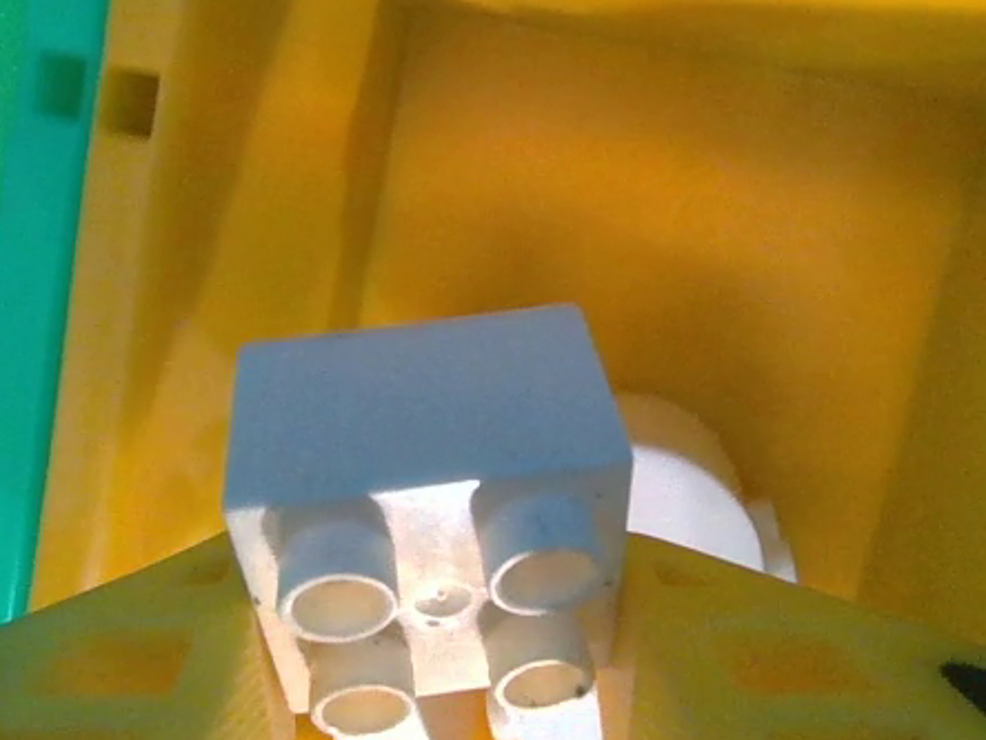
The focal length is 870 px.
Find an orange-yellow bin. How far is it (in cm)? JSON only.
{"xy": [773, 98], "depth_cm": 14.7}
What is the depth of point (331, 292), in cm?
14.7
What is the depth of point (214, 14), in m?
0.093
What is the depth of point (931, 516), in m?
0.135
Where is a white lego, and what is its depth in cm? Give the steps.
Location: (427, 478)
Endpoints: (234, 542), (622, 542)
Span in pixels = 622 − 234 = 388 px
Actual span ≈ 3.2 cm
Depth = focal length × actual span / span in pixels = 870 × 3.2 / 388 = 7.2 cm
